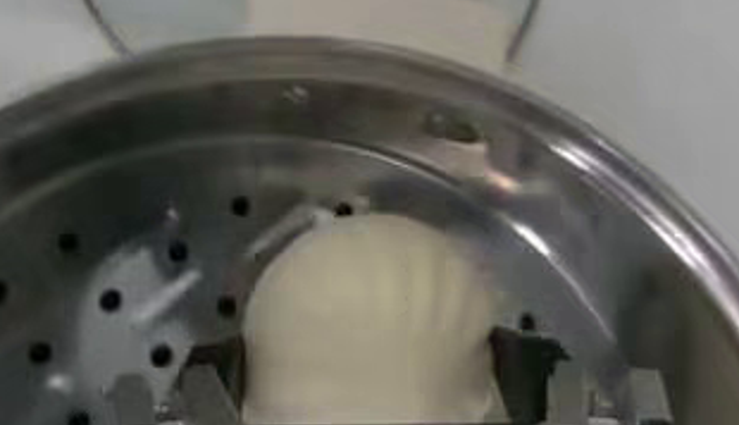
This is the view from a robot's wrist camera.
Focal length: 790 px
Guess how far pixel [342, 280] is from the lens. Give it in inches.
Approx. 9.2 in
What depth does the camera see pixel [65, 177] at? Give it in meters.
Approx. 0.248 m
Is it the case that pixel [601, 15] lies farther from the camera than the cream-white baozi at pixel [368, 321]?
Yes
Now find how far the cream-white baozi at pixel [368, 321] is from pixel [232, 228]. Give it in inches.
Approx. 2.5 in
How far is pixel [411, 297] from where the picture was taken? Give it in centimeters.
Approx. 23.2 cm
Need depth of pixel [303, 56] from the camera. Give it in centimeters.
Approx. 24.6 cm
